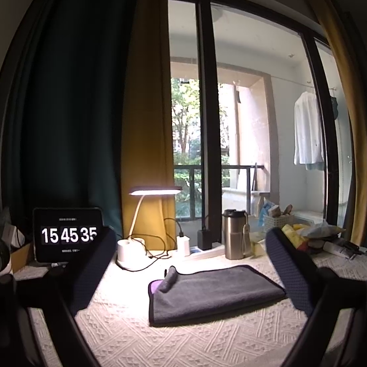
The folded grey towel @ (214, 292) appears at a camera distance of 16.7 in.
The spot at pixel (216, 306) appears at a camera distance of 13.8 in.
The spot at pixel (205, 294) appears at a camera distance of 16.3 in.
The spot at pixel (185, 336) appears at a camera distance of 11.3 in.
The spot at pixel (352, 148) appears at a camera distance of 36.7 in.
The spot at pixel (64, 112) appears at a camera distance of 22.8 in.
